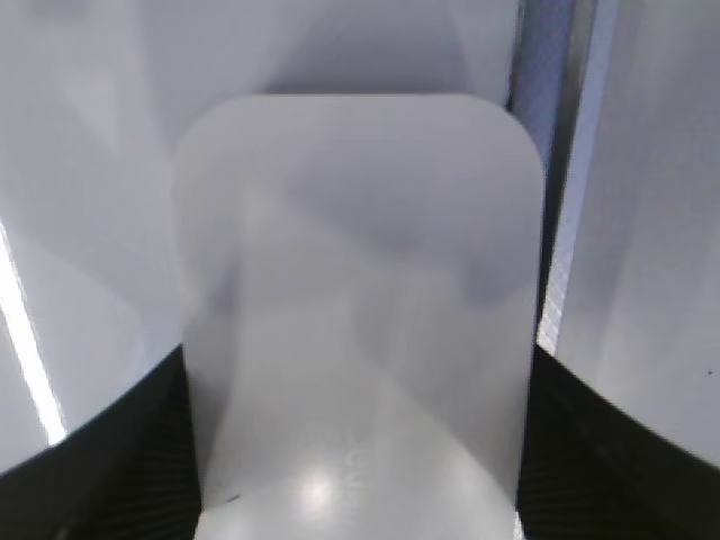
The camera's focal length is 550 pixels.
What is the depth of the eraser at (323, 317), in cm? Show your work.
Actual size ≈ 6.1 cm
Endpoints: (185, 317), (533, 317)
Apparent size = 533 − 185 = 348 px
Distance = focal length × actual size ÷ apparent size = 550 × 6.1 ÷ 348 = 9.6 cm
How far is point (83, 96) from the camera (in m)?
0.114
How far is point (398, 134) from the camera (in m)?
0.091
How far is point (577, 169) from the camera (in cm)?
12.6
